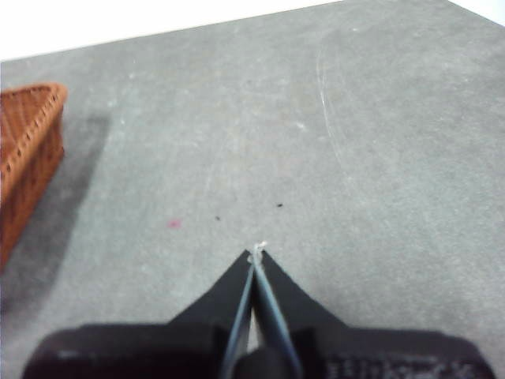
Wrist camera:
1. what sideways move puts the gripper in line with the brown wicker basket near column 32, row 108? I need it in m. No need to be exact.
left: 0.23m
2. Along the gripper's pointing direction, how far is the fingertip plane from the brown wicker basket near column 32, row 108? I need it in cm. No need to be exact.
26cm
